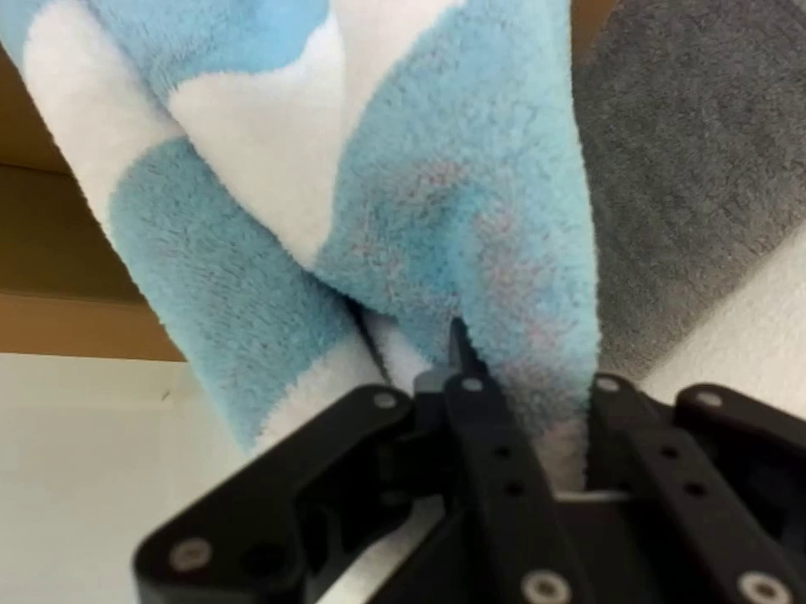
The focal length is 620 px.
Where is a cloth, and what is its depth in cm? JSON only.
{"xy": [746, 97], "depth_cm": 28.4}
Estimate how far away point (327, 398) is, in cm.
15.1
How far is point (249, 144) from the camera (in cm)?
15.8
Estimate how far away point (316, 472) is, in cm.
9.9
